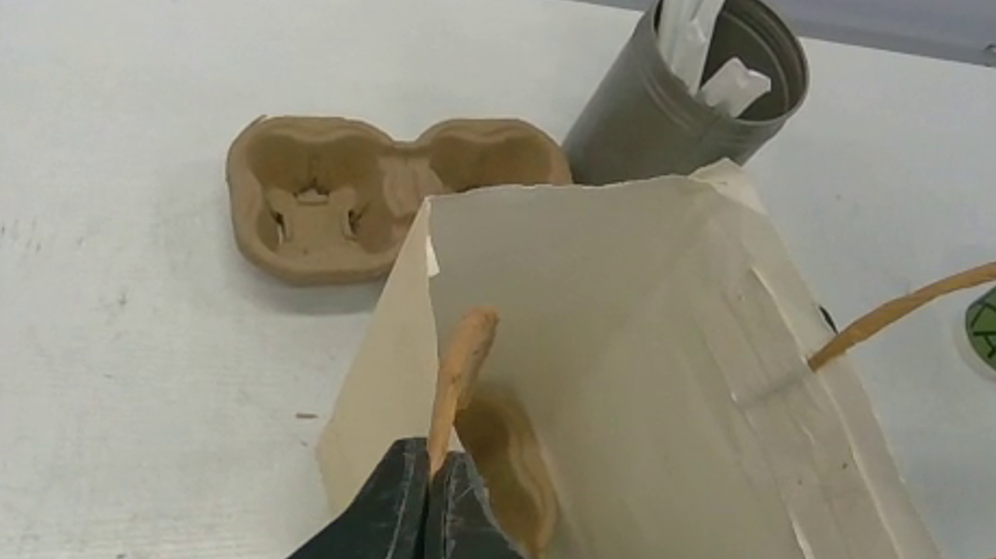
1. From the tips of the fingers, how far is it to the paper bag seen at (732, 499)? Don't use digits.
eight inches
